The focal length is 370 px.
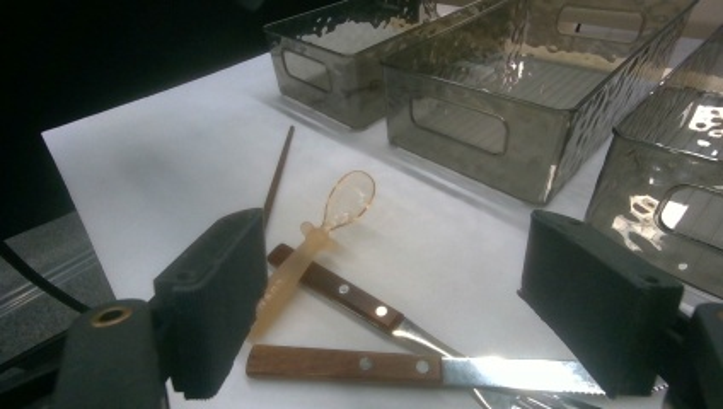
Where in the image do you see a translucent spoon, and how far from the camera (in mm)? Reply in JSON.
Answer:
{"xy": [329, 218], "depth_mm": 275}

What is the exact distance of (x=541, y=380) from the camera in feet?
0.562

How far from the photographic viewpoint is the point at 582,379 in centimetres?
17.1

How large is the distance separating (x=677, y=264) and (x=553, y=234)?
0.567 ft

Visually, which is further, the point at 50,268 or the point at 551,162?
the point at 50,268

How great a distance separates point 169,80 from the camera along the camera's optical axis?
3.866 ft

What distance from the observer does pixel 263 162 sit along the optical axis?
1.139 ft

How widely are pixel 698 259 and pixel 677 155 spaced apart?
61 millimetres

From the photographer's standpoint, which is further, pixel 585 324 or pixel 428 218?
pixel 428 218

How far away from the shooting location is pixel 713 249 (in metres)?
0.183

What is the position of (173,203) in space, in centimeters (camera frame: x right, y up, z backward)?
(-16.0, 0.1, -31.4)

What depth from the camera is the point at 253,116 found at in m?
0.419

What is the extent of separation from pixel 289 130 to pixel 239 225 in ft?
1.041

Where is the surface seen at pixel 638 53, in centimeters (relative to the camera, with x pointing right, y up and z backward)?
(19.6, 10.7, -26.0)

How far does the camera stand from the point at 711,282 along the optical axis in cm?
19.2

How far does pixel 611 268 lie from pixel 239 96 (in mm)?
467

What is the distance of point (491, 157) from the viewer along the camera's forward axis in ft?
0.867

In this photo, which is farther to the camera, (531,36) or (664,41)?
(531,36)
